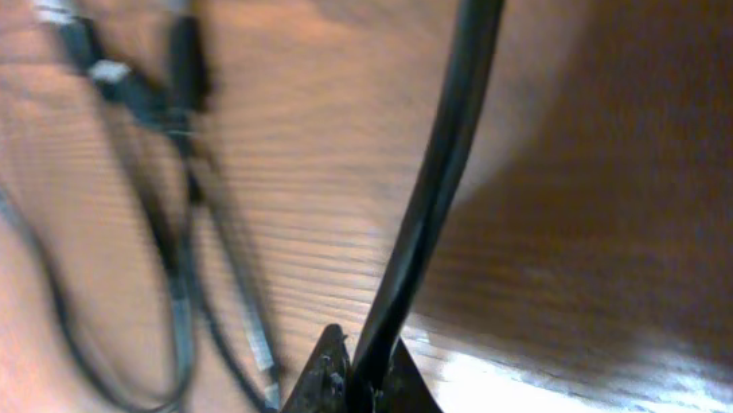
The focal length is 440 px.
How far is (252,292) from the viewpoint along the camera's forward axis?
137mm

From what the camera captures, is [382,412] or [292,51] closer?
[382,412]

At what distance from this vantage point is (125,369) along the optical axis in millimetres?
206

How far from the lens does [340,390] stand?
6.7cm

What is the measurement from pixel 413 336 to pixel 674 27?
0.256ft

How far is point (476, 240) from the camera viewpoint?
9.2 cm

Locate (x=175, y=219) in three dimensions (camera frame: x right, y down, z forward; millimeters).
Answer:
(-69, 5, 154)

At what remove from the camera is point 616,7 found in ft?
0.230

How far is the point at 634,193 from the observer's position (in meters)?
0.074

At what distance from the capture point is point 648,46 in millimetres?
69

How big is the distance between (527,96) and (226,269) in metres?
0.106

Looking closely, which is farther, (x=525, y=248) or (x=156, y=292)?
(x=156, y=292)

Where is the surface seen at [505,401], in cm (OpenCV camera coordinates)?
(3.0, 4.2, 9.5)

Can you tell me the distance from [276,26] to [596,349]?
101mm

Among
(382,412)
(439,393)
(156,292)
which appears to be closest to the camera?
(382,412)

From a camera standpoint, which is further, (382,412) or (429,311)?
(429,311)

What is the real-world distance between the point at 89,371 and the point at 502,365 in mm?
235

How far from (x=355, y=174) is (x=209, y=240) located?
67 mm

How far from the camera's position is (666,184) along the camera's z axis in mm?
72

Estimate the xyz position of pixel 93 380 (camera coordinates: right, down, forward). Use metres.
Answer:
(-0.149, 0.094, 0.229)

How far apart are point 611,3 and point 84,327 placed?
26.5 cm

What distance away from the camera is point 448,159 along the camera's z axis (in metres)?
0.089

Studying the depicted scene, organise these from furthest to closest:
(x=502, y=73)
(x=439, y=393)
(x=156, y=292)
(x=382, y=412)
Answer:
(x=156, y=292)
(x=439, y=393)
(x=502, y=73)
(x=382, y=412)
